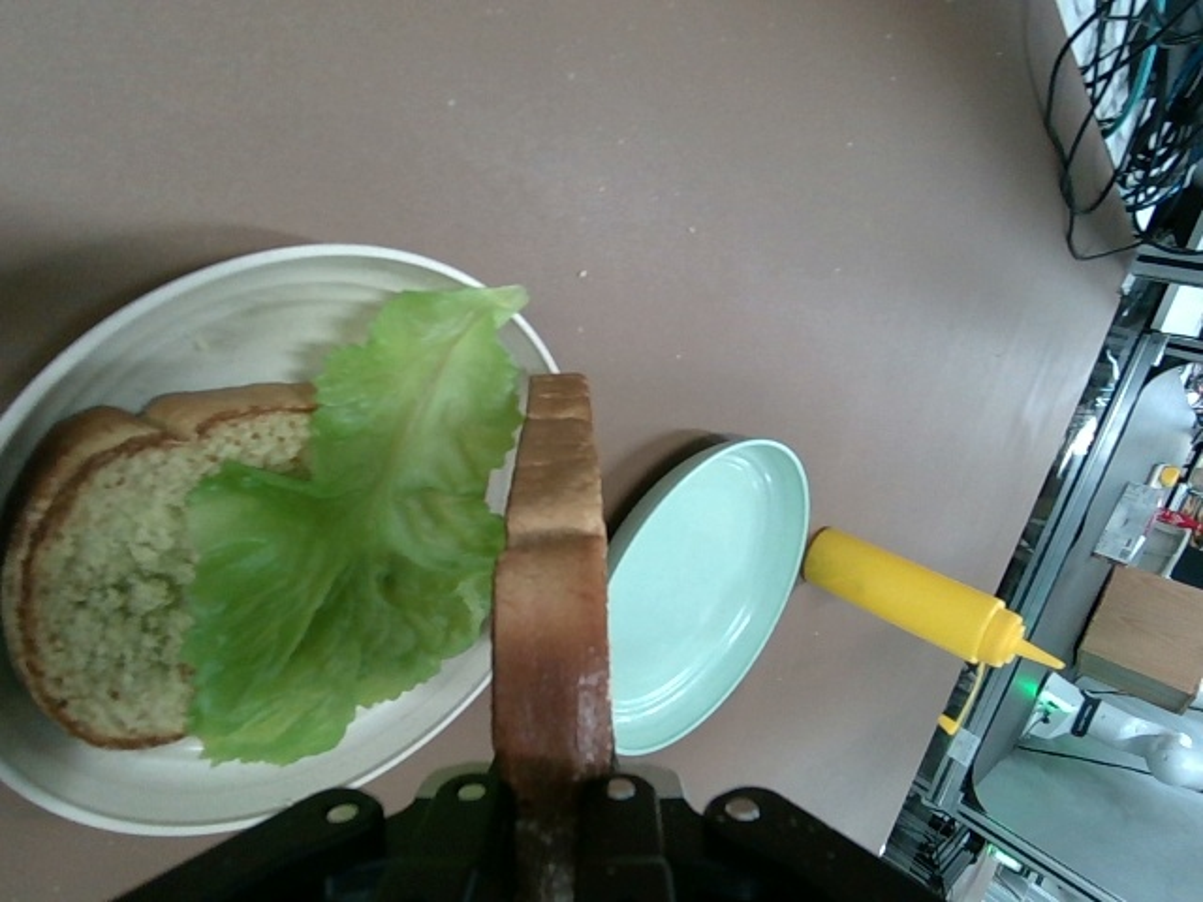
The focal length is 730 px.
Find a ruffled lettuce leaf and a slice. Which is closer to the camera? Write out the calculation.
Ruffled lettuce leaf: pixel (344, 577), depth ~ 20.9 cm
Slice: pixel (102, 559), depth ~ 18.7 cm
Comparison: 18.7 < 20.9
Answer: slice
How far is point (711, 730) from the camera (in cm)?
56.4
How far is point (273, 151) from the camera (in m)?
0.207
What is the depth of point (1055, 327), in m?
0.910
